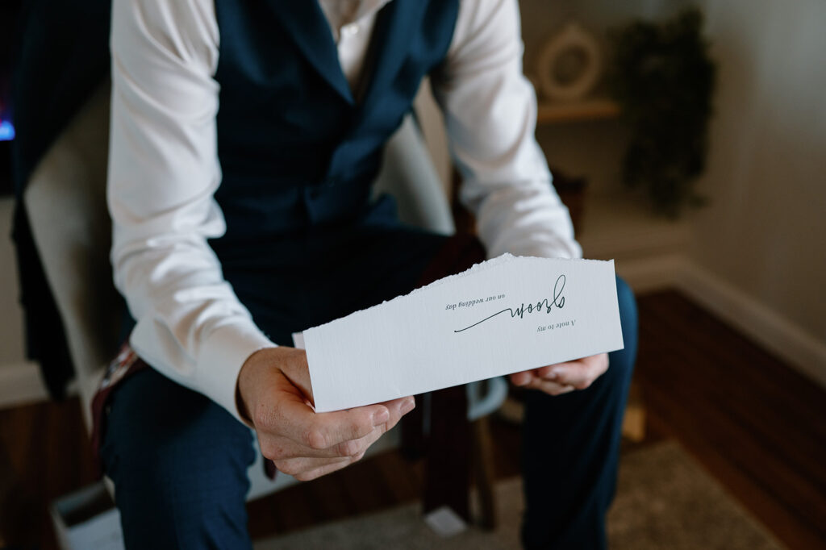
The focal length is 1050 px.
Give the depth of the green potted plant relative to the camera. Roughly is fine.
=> about 1.9 m
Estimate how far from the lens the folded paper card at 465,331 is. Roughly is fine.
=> about 0.7 m
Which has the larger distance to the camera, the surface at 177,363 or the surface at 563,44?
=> the surface at 563,44
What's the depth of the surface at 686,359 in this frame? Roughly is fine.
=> about 1.8 m
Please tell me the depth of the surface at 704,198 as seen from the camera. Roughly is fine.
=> about 2.0 m
